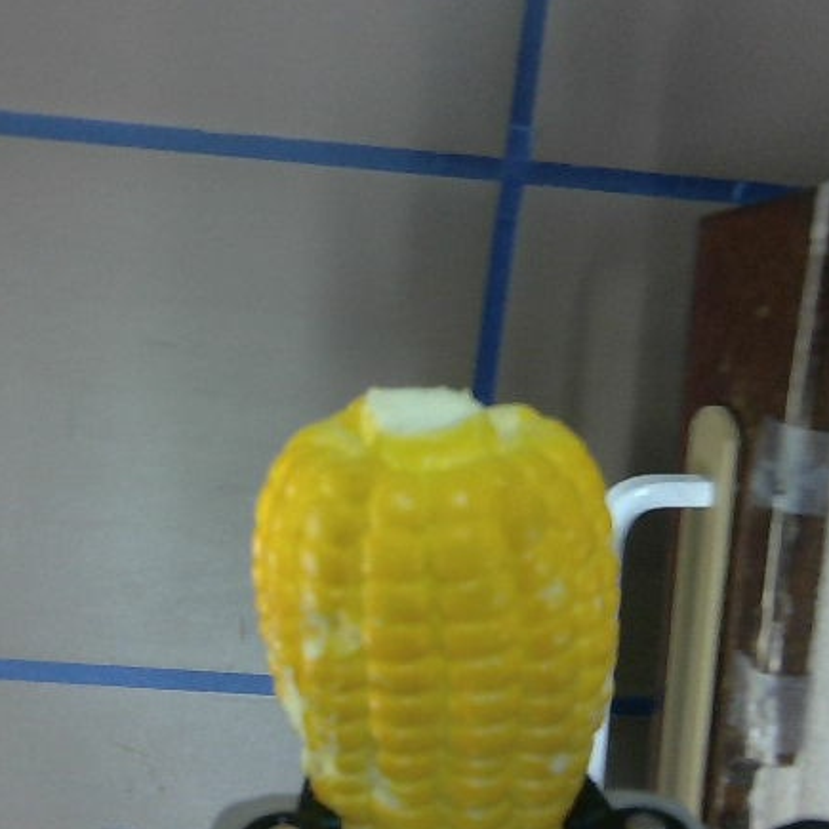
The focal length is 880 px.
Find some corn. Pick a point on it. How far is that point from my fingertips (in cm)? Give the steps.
Where the fingertips would meet: at (433, 757), depth ≈ 16.0 cm
Corn: at (439, 570), depth ≈ 10.1 cm
Forward = object depth - fingertip depth = 10.1 - 16.0 = -5.9 cm
Right of the fingertips ≈ -0.4 cm
Down from the fingertips ≈ -4.3 cm
Total distance = √(forward² + right² + down²) = √((-5.9)² + (-0.4)² + (-4.3)²) = 7.3 cm
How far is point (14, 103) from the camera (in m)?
0.38
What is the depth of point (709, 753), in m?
0.30
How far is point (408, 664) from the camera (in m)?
0.10
